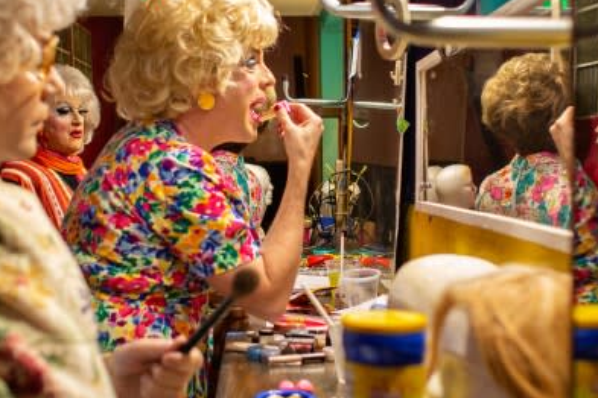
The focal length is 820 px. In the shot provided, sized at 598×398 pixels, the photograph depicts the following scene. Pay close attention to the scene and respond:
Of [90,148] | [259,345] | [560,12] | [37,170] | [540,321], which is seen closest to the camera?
[540,321]

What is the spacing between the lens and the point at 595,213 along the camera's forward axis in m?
0.72

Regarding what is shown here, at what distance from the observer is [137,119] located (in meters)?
1.81

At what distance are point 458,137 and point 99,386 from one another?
105 cm

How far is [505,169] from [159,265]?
0.73 m

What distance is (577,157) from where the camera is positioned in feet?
2.46

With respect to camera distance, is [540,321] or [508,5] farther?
[508,5]

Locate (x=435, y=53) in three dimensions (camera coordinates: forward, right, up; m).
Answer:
(1.94, 0.33, 0.35)

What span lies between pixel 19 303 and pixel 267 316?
3.42ft

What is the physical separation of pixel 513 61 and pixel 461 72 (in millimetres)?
456

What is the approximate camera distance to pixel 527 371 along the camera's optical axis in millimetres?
621

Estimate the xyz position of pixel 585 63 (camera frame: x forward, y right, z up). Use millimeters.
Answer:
(809, 287, 136)

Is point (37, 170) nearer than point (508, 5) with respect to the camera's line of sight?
No

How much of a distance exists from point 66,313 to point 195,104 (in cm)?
101

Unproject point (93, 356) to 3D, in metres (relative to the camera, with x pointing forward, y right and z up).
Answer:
(0.85, -0.21, -0.16)

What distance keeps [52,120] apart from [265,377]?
70.1 inches

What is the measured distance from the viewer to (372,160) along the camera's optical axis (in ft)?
11.0

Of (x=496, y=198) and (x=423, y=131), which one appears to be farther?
(x=423, y=131)

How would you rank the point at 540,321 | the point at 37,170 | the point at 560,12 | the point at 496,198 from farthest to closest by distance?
the point at 37,170 → the point at 496,198 → the point at 560,12 → the point at 540,321

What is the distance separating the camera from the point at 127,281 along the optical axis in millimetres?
1612

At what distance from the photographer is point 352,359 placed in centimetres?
70

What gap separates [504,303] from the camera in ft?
2.16

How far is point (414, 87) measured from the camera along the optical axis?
2.43 meters
